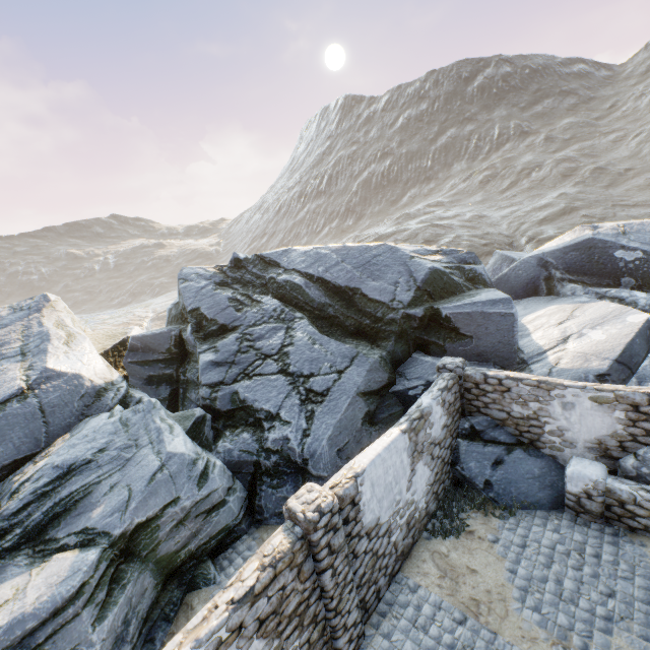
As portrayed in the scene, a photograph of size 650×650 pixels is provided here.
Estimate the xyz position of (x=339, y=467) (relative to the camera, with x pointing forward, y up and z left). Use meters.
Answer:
(8.80, -3.86, -0.40)

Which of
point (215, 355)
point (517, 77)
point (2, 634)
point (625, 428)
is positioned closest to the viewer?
point (2, 634)

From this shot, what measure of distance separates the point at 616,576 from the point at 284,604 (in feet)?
21.5

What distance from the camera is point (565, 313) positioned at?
12.4 meters

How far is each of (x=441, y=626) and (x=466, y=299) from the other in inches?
369

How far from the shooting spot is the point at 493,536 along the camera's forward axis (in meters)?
7.58

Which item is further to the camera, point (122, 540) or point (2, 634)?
point (122, 540)

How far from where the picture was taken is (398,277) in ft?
42.3

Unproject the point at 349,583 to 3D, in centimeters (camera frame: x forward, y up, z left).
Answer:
(570, -454, -44)

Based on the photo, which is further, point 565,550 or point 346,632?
point 565,550

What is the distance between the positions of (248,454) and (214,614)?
518 cm

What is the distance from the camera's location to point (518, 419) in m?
8.68

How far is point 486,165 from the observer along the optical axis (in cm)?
5966

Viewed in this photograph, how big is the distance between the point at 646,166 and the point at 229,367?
54.7 metres

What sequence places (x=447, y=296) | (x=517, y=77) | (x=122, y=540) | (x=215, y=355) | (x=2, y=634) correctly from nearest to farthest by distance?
(x=2, y=634)
(x=122, y=540)
(x=215, y=355)
(x=447, y=296)
(x=517, y=77)

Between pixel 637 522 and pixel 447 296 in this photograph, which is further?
pixel 447 296

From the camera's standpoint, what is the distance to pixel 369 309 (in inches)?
489

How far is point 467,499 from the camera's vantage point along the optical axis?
336 inches

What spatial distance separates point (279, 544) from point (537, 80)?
314 feet

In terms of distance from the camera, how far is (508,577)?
22.0ft

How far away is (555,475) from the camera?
8.27 meters

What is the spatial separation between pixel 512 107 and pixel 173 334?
84.3 meters

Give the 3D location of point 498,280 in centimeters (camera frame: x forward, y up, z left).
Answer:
(1677, 228, -893)
